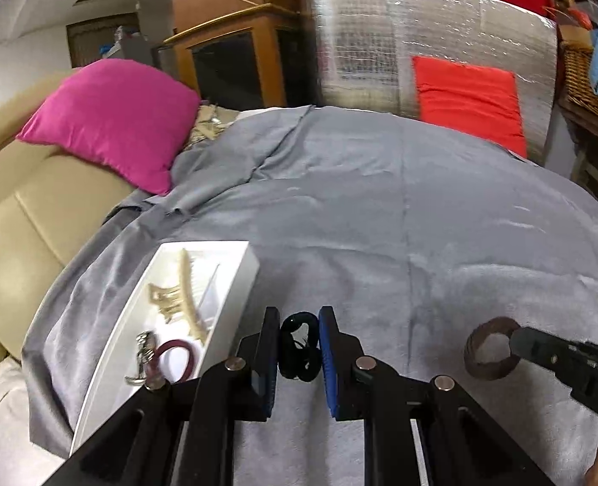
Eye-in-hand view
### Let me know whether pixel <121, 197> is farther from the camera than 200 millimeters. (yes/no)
Yes.

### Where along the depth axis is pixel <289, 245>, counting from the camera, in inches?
13.5 inches.

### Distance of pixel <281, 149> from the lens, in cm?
55.5 centimeters.

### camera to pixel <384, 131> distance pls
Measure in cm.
53.4 centimeters.

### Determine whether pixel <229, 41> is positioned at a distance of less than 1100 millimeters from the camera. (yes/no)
Yes.

